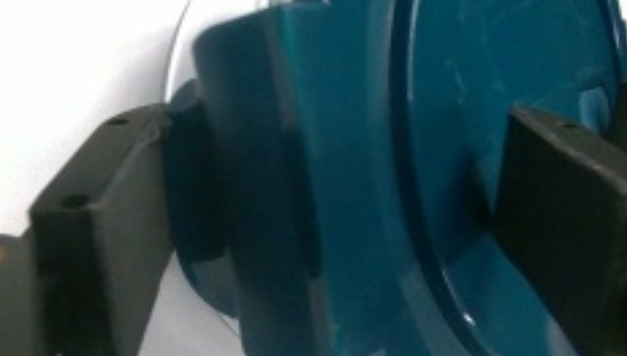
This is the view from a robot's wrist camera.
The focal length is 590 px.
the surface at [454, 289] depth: 101 mm
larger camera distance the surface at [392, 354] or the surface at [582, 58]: the surface at [582, 58]
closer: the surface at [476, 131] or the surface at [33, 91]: the surface at [476, 131]
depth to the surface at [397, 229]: 96 mm
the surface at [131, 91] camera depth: 152 mm
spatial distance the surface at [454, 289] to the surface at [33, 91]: 103 mm
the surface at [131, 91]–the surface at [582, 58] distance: 119 mm
